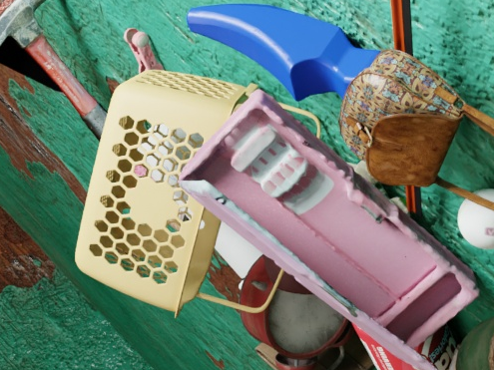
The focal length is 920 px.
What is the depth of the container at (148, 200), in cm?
75.6
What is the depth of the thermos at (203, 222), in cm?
100.8
